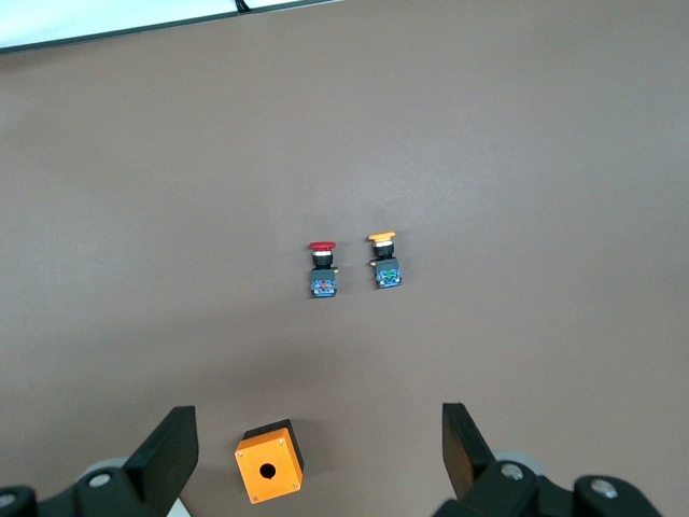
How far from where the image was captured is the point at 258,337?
2.031 feet

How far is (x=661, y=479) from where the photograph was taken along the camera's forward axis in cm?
63.9

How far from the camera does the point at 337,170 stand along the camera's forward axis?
24.03 inches

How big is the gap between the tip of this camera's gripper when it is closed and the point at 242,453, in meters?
0.466

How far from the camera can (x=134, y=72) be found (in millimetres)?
600

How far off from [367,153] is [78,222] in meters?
0.437

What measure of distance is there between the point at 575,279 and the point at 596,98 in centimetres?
27.0

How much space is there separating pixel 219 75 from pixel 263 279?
0.994 ft

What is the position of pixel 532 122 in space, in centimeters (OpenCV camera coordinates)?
(27.4, -20.4, 61.1)

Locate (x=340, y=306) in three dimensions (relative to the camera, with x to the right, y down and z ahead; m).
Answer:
(-0.009, 0.068, 0.620)

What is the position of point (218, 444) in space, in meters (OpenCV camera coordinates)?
(-0.195, 0.278, 0.625)

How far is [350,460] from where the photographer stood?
0.631 m

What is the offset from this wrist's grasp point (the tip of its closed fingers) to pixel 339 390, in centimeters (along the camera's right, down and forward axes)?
(0.0, 13.6, 46.2)

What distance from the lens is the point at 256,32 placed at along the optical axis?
23.60 inches

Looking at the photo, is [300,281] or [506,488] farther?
[300,281]

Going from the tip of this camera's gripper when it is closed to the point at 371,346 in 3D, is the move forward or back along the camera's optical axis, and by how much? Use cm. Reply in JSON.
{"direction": "forward", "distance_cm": 45.9}

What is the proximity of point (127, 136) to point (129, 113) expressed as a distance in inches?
1.29

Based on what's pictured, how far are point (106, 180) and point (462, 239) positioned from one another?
1.743 ft

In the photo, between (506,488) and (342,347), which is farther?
(342,347)

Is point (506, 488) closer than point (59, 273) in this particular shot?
Yes

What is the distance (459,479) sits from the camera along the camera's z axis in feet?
0.414

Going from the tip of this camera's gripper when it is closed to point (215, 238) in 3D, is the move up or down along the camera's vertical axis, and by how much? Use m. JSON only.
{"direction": "up", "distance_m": 0.092}

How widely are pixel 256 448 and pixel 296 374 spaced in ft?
0.375

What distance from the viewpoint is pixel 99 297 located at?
61.2cm

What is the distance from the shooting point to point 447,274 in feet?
2.035
